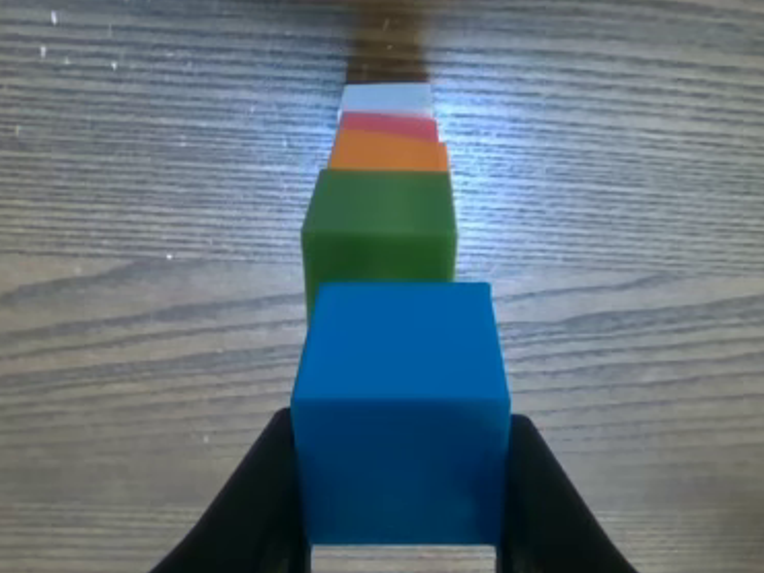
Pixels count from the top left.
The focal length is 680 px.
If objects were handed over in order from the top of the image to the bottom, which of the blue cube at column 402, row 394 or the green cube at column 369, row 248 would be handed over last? the blue cube
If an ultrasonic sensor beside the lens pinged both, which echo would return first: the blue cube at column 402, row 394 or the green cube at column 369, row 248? the blue cube
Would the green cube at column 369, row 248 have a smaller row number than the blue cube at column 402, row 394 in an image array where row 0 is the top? yes
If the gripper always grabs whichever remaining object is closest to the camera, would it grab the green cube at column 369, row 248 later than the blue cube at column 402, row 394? yes
